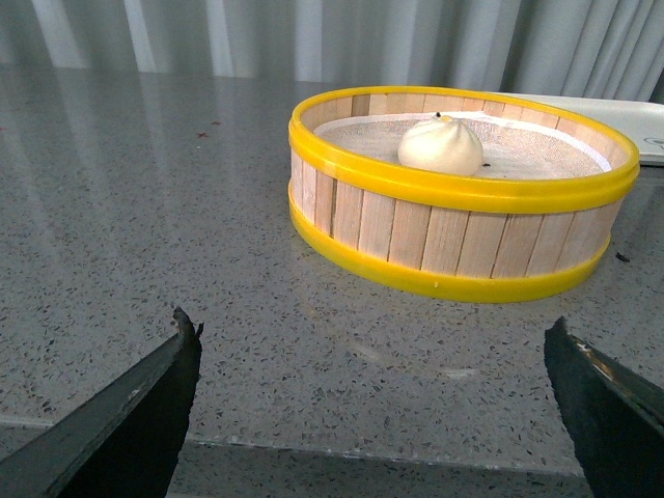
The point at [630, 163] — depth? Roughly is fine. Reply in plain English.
Roughly 22 cm from the viewpoint.
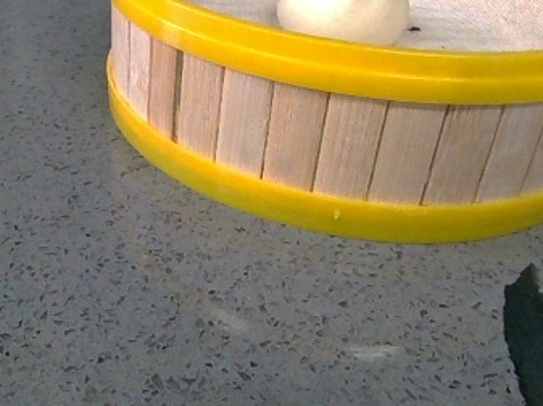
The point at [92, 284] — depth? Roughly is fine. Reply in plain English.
Roughly 19 cm from the viewpoint.
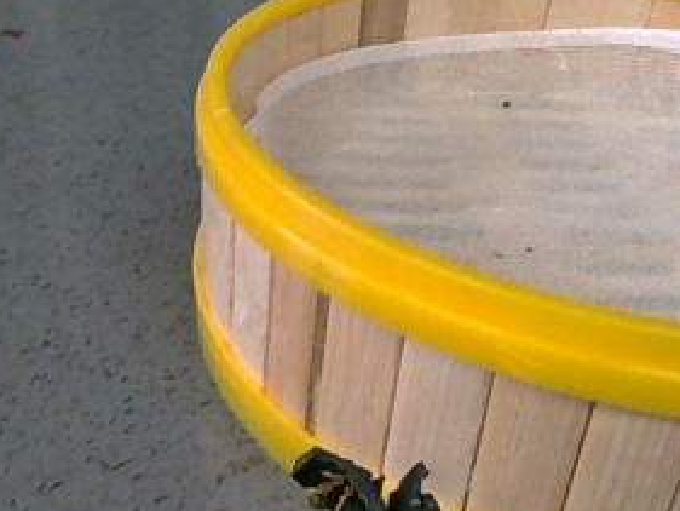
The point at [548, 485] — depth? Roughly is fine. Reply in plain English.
Roughly 18 cm from the viewpoint.
